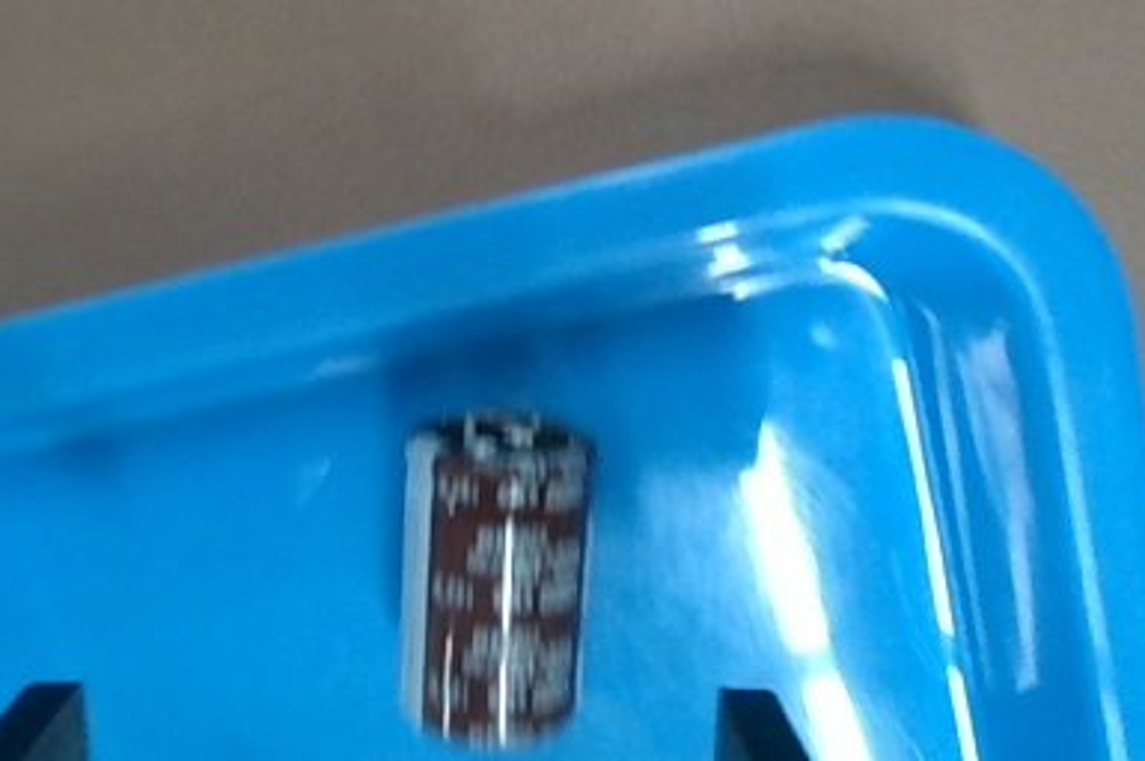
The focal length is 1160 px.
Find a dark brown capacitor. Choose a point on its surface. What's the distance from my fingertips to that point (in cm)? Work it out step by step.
Where the fingertips would meet: at (401, 757), depth ≈ 16.4 cm
Dark brown capacitor: at (501, 578), depth ≈ 17.3 cm
Ahead = object depth − fingertip depth = 17.3 − 16.4 = 0.9 cm
Right of the fingertips ≈ 1.4 cm
Down from the fingertips ≈ -2.4 cm
Distance = √(ahead² + right² + down²) = √(0.9² + 1.4² + (-2.4)²) = 2.9 cm
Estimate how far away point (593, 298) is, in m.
0.190
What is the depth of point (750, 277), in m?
0.188
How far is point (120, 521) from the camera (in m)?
0.205
